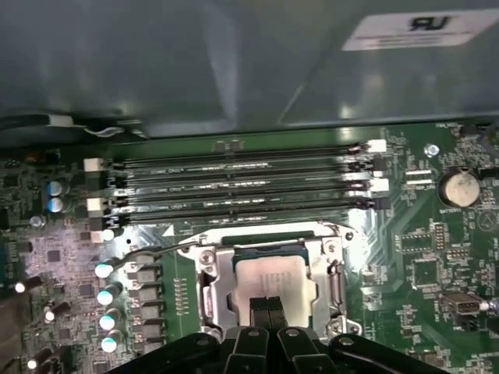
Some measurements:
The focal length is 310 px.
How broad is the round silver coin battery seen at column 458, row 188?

Around 2.0 cm

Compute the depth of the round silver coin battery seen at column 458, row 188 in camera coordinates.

Around 17.5 cm

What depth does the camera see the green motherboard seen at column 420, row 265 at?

Around 18.1 cm

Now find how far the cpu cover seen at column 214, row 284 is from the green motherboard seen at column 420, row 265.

Around 12.1 cm

